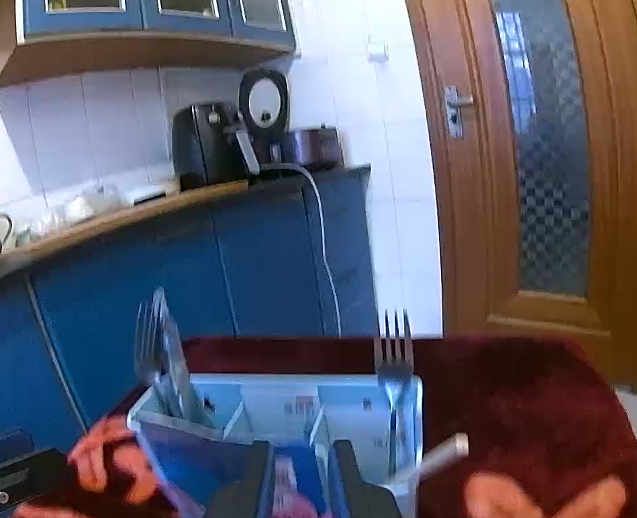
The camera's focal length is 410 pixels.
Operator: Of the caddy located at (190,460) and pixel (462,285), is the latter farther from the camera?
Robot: yes
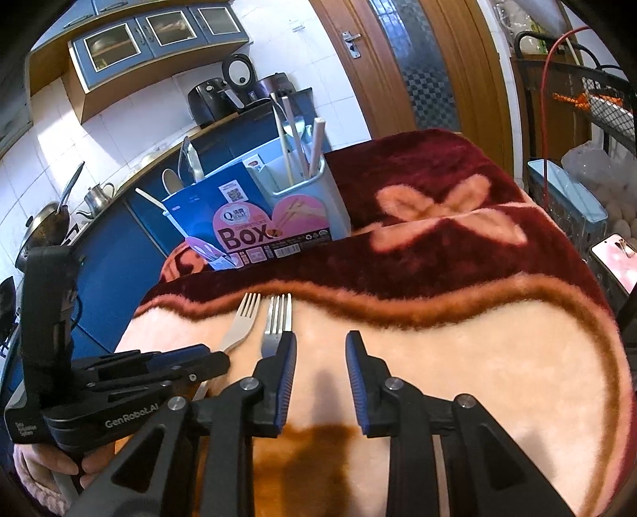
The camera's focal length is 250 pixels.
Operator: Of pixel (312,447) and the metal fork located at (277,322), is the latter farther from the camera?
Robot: yes
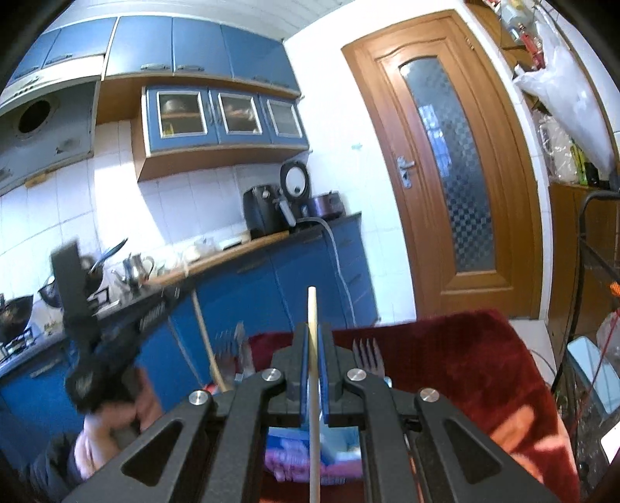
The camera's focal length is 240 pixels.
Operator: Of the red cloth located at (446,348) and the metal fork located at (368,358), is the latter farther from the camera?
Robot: yes
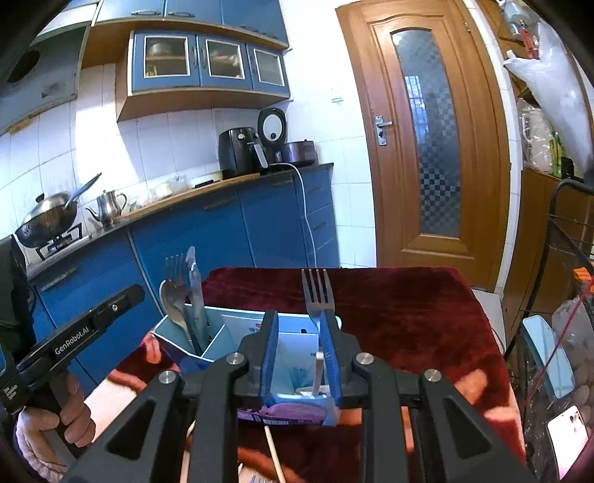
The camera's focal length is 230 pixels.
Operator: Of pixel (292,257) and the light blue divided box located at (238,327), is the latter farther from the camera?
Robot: no
